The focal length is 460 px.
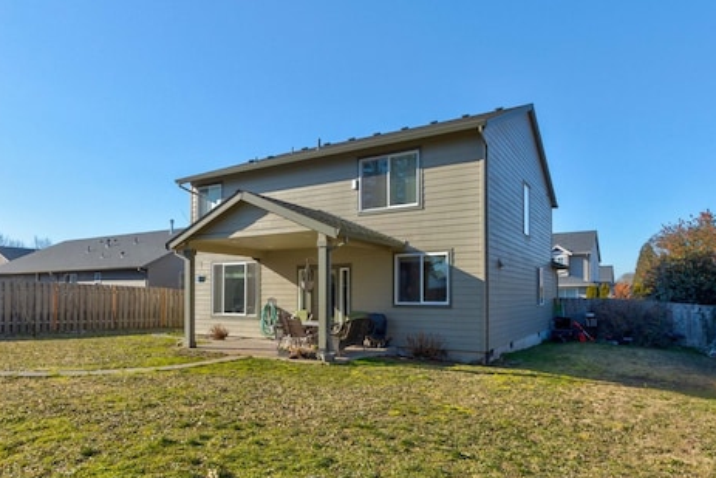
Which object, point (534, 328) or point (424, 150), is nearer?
point (424, 150)

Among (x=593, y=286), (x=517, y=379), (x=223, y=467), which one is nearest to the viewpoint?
(x=223, y=467)

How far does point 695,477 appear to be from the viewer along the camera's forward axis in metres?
3.92

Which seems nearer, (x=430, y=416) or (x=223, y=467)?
(x=223, y=467)

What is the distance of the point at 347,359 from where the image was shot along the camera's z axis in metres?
10.0

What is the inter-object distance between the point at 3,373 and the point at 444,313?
8.70 m

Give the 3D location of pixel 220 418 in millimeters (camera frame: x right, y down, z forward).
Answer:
(-1610, 2102, 5398)

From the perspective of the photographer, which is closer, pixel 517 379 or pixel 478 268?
pixel 517 379

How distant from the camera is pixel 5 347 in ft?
38.5

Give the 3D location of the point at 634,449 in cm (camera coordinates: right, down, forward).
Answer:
(283, 215, 464)

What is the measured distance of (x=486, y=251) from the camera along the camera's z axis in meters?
10.6

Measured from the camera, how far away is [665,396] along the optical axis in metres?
7.26

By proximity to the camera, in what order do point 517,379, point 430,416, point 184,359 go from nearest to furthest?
point 430,416 → point 517,379 → point 184,359

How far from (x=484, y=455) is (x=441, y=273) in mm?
6953

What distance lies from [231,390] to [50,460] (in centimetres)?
318

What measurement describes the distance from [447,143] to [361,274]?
3.97 metres

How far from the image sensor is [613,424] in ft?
18.2

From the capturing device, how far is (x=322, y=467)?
3888mm

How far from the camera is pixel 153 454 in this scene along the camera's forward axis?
4120mm

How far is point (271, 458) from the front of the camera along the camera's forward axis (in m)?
4.09

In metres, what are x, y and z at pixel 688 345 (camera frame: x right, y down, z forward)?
(10.96, 3.53, 15.15)

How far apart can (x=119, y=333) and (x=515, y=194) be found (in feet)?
46.1

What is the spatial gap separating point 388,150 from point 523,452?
8799 mm
